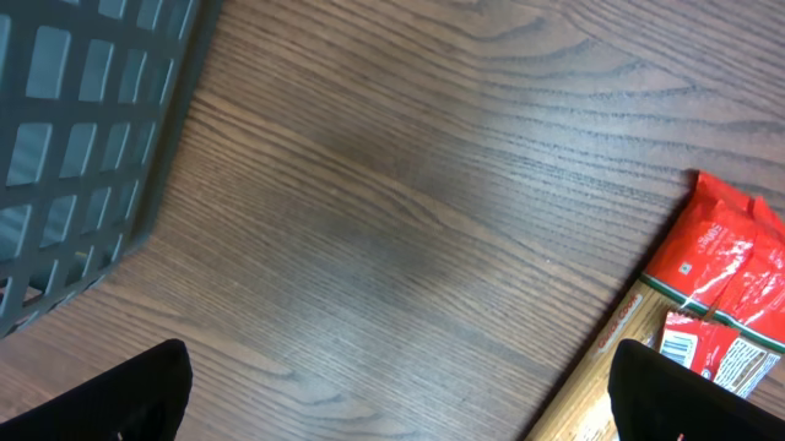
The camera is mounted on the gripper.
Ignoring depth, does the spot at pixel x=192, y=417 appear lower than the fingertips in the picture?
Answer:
Yes.
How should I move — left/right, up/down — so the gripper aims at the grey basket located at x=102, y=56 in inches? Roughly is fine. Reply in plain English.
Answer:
Shift 5 inches to the left and 2 inches up.
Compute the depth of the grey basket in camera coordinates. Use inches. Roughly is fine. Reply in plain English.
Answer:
Somewhere near 7 inches.
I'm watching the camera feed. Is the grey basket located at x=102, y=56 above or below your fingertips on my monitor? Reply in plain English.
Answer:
In the picture, the grey basket located at x=102, y=56 is above the fingertips.
